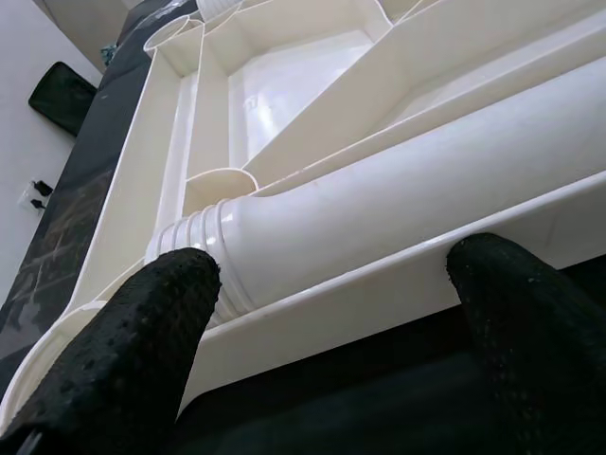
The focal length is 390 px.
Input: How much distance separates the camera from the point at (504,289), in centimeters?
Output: It's about 7.7 centimeters away.
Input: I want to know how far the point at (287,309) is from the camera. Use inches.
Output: Its depth is about 4.1 inches.
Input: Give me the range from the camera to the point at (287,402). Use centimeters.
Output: Its depth is about 13.0 centimeters.
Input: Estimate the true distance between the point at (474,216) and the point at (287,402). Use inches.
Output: They're about 3.4 inches apart.
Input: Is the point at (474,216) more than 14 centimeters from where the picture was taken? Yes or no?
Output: no
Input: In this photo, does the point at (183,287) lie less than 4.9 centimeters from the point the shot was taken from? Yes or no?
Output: no
